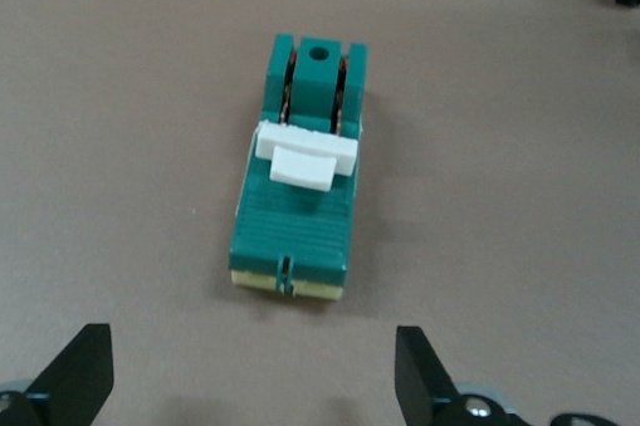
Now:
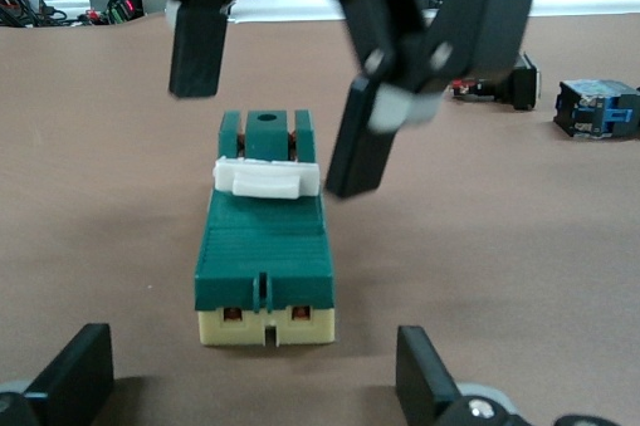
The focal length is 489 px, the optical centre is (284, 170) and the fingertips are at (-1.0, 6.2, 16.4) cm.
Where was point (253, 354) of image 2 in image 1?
[273, 299]
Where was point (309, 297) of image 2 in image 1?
[324, 278]
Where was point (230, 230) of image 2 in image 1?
[265, 198]
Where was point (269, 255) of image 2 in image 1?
[296, 237]
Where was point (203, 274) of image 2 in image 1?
[236, 248]
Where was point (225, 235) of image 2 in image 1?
[260, 204]
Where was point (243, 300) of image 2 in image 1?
[268, 271]
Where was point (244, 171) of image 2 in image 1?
[284, 145]
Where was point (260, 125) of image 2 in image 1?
[310, 67]
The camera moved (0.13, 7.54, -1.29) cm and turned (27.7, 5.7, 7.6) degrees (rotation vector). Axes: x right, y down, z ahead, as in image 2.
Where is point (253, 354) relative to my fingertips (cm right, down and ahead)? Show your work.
In image 1: (273, 299)
Lens distortion: small
Without the rotation = (273, 299) rotated by (-27.7, -5.7, -7.6) degrees = (254, 624)
Parallax in y = 624 - 354 = 270 px
Pixels from centre = 624 - 170 = 454 px
Depth = (focal length * move down - pixels from centre * move ahead) / parallax = (489 * 7.54 - 454 * (-1.29)) / 270 = (3687.06 - (-585.66)) / 270 = 4272.72 / 270 = 15.8 cm
Right of the camera = (x - centre x) * depth / focal length = (253 - 284) * 15.8 / 489 = -1.0 cm
Down from the camera = (y - centre y) * depth / focal length = (354 - 170) * 15.8 / 489 = 5.9 cm
From the fingertips = (right, down, depth) - fingertips = (-1.0, 5.9, 15.8) - (-1.0, 6.2, 16.4) = (0.0, -0.3, -0.6) cm
Would closing now pinch that exact spot? yes
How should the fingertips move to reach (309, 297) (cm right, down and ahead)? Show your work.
In image 1: (324, 278)
Lens distortion: small
Without the rotation = (324, 278) rotated by (-27.7, -5.7, -7.6) degrees = (315, 575)
Parallax in y = 575 - 297 = 278 px
Pixels from centre = 575 - 170 = 405 px
Depth = (focal length * move down - pixels from centre * move ahead) / parallax = (489 * 7.54 - 405 * (-1.29)) / 278 = (3687.06 - (-522.45)) / 278 = 4209.51 / 278 = 15.1 cm
Right of the camera = (x - centre x) * depth / focal length = (309 - 284) * 15.1 / 489 = 0.8 cm
Down from the camera = (y - centre y) * depth / focal length = (297 - 170) * 15.1 / 489 = 3.9 cm
From the fingertips = (right, down, depth) - fingertips = (0.8, 3.9, 15.1) - (-1.0, 6.2, 16.4) = (1.8, -2.3, -1.3) cm
Would closing now pinch that exact spot? no
